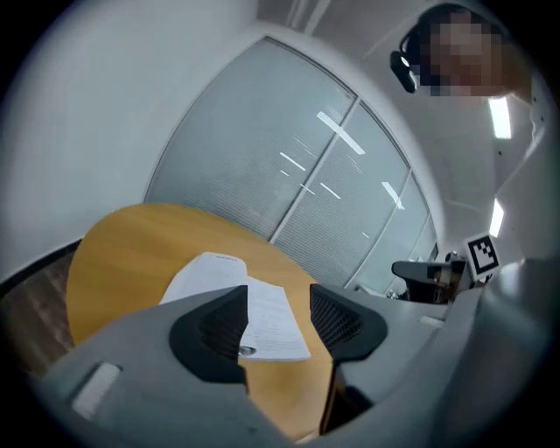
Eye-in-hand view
Input: Point (362, 223) — depth, in centimetres?
Output: Roughly 123.1 cm
Input: From where this photo was taken, how far away is point (199, 283), in centimetres?
Output: Roughly 26.6 cm
Input: Estimate how far from the lens point (290, 317) is. Use centimetres.
Output: Roughly 34.0 cm
Input: Is point (225, 111) nearer than 40 cm to the camera or not? Answer yes or no.
Output: No
Input: From the camera, how far is point (254, 267), in centimetres?
Output: Roughly 52.7 cm
Input: Distance, point (254, 267) to point (362, 223), in centimetres?
Output: Roughly 121.9 cm
Input: Tell me how far into the scene point (276, 251) sits, measured from the camera. Use centimetres.
Output: Roughly 88.6 cm
